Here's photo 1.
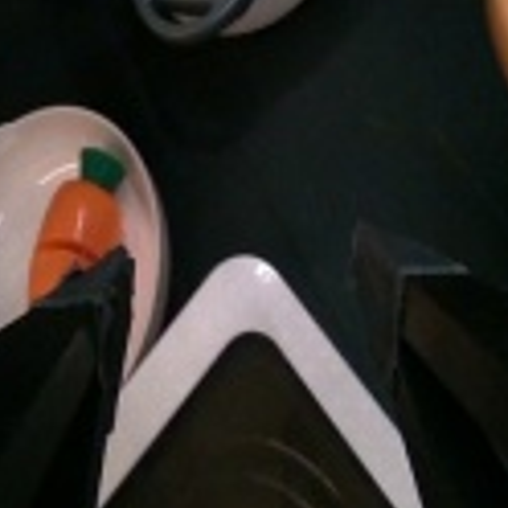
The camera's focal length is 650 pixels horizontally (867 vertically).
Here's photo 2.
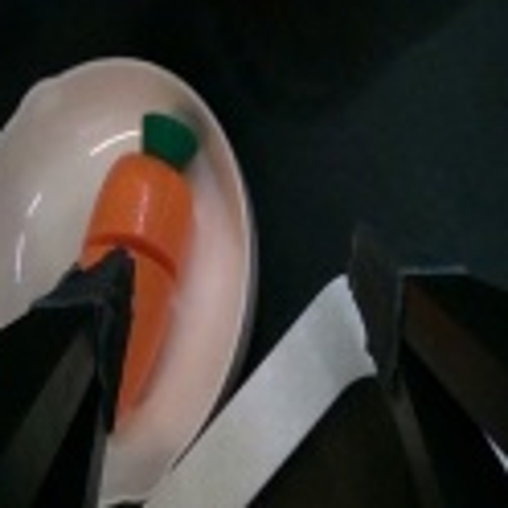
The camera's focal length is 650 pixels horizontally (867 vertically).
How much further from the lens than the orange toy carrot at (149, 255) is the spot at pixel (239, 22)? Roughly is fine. about 3 cm
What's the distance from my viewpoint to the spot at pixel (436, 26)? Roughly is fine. about 22 cm
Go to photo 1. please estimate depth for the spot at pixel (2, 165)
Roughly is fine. about 30 cm
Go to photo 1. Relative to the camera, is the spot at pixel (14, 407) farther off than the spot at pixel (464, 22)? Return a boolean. false
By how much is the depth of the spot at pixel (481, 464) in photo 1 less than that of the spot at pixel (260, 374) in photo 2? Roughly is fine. 8 cm
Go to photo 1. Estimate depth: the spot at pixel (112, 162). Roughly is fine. about 29 cm
